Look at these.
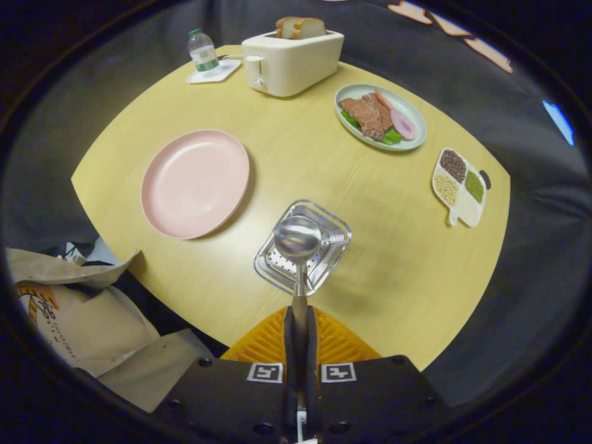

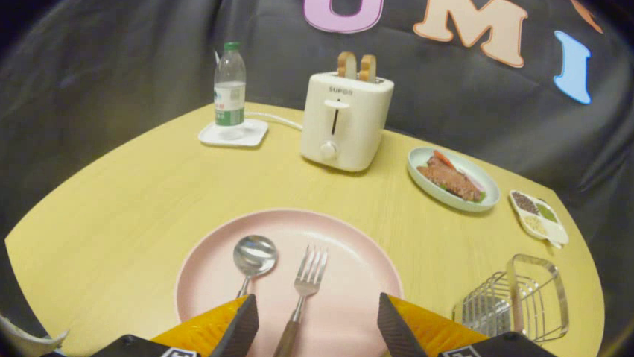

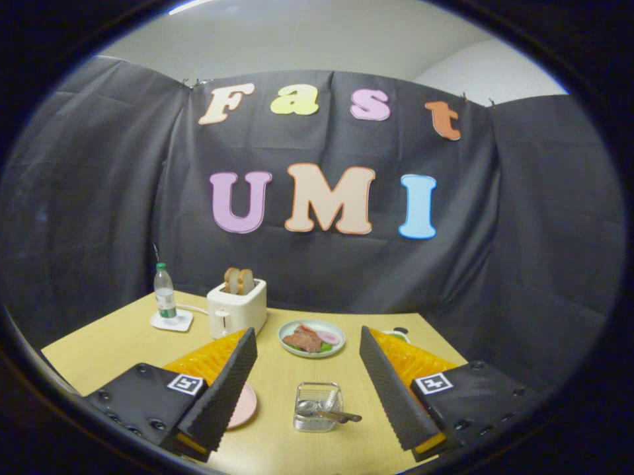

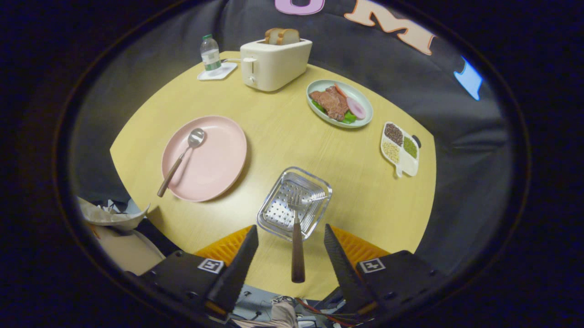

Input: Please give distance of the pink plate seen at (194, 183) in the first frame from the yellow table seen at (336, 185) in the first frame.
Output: 0.243 m
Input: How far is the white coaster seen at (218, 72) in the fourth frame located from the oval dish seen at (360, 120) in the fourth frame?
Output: 0.521 m
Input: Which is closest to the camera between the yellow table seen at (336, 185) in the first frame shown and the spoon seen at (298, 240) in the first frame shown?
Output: the spoon
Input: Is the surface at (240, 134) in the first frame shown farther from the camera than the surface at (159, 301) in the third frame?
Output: no
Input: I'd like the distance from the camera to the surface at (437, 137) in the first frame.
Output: 0.341 m
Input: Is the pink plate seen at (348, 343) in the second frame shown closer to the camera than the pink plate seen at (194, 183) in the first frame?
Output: yes
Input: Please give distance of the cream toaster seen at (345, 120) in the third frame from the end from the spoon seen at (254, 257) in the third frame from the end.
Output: 0.254 m
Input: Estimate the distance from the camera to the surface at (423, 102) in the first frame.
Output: 0.359 m
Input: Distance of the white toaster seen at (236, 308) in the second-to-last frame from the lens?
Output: 0.484 m
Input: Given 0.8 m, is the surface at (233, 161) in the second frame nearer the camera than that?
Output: yes
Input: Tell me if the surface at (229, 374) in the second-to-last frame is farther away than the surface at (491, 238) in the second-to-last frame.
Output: no
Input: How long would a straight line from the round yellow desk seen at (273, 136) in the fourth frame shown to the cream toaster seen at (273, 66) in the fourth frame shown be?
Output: 0.204 m
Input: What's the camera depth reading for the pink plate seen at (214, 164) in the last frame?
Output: 0.282 m
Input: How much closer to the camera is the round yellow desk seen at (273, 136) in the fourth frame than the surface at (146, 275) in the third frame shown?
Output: 0.504 m
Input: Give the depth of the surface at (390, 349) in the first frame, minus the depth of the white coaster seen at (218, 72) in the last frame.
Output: -0.088 m
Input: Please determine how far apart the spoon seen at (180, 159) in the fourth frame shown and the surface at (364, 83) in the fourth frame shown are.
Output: 0.719 m
